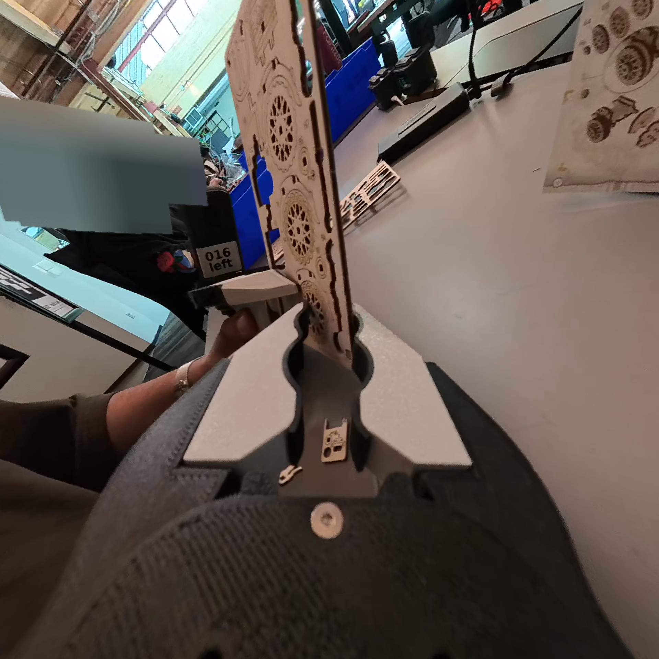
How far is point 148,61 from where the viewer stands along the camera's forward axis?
4883mm

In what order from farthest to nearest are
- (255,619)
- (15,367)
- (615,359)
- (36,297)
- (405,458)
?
(36,297), (15,367), (615,359), (405,458), (255,619)

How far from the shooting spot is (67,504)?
267mm

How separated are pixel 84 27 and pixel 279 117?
689.8 cm

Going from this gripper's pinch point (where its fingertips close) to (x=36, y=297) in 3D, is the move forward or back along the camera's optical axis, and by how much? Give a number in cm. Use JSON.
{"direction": "forward", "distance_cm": 58.9}

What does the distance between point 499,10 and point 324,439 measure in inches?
118.08

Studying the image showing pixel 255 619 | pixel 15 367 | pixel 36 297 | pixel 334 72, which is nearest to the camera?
pixel 255 619

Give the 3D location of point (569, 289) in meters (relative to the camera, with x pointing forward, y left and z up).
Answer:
(0.162, -0.141, 0.024)

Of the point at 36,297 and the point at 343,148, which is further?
the point at 36,297

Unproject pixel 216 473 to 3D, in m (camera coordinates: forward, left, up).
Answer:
(0.061, 0.025, -0.032)

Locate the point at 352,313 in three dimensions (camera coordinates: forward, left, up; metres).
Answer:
(0.123, -0.010, 0.007)

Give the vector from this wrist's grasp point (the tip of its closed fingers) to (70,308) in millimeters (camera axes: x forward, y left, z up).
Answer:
(687, 788, 49)

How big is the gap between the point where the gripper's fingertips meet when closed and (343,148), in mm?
651

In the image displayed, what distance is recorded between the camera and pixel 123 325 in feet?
12.513

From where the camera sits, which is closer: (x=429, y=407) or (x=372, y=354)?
(x=429, y=407)

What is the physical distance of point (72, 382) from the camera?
11.318 ft

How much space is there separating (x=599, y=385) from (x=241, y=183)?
2.490 ft

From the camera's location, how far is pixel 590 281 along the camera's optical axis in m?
0.158

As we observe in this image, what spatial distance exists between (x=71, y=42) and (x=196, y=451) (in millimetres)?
7018

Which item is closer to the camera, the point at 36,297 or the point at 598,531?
the point at 598,531

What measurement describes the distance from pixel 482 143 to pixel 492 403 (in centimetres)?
29.7

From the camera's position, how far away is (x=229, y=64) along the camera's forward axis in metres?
0.154

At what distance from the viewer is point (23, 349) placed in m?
3.131

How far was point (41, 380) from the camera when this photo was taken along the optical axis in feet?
10.585

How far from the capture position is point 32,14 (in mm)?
3516

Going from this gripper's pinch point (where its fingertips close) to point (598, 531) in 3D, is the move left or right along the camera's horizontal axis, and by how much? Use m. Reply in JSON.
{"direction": "right", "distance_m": 0.103}

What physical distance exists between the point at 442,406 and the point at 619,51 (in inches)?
8.49
